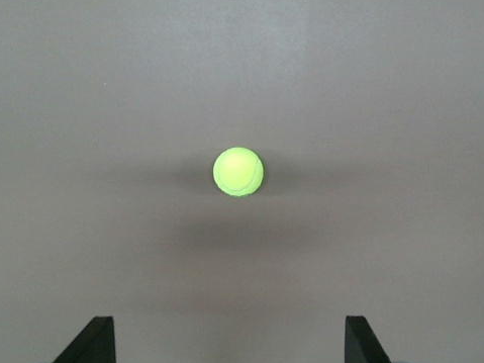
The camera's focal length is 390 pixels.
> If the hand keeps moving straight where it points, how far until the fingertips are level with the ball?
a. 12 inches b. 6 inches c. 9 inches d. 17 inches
a. 12 inches
